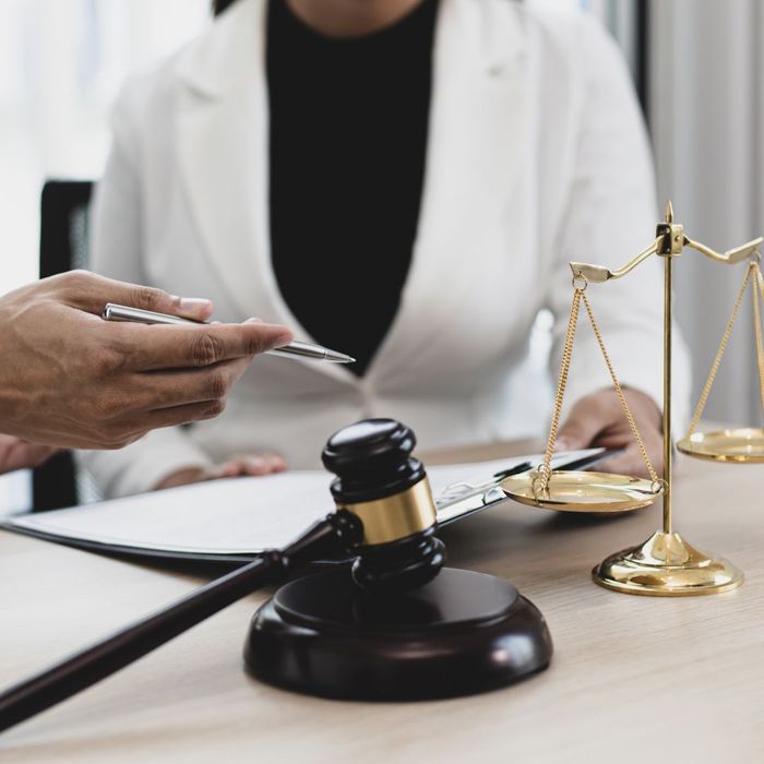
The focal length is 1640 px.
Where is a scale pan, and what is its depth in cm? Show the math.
Location: (583, 491)
Edges: (502, 488), (660, 493)
Size in the image = √((660 − 502)² + (493 − 488)²) = 158 px
Real size ≈ 6.5 cm
Depth = focal length × real size / size in the image = 1640 × 6.5 / 158 = 67.5 cm
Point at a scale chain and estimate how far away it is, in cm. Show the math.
Location: (563, 384)
Edges: (546, 489), (574, 279)
Size in the image = √((574 − 546)² + (489 − 279)²) = 212 px
Real size ≈ 8.8 cm
Depth = focal length × real size / size in the image = 1640 × 8.8 / 212 = 68.1 cm
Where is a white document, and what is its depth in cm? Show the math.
Location: (228, 514)
Edges: (10, 527), (599, 449)
Size in the image = √((599 − 10)² + (527 − 449)²) = 594 px
Real size ≈ 29.1 cm
Depth = focal length × real size / size in the image = 1640 × 29.1 / 594 = 80.3 cm
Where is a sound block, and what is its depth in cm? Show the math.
Location: (397, 637)
Edges: (247, 642), (548, 635)
Size in the image = √((548 − 247)² + (642 − 635)²) = 301 px
Real size ≈ 10.9 cm
Depth = focal length × real size / size in the image = 1640 × 10.9 / 301 = 59.4 cm
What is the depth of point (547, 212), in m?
1.28
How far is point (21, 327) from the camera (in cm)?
70.2
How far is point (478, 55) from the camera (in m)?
1.30
